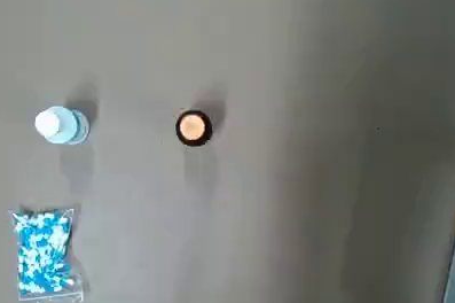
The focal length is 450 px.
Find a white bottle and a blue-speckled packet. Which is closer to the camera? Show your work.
White bottle: at (63, 125), depth ≈ 53.3 cm
Blue-speckled packet: at (47, 273), depth ≈ 63.3 cm
Depths: 53.3 < 63.3
Closer to the camera: white bottle
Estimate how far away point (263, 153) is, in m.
0.617
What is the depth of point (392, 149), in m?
0.615
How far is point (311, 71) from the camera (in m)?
0.603
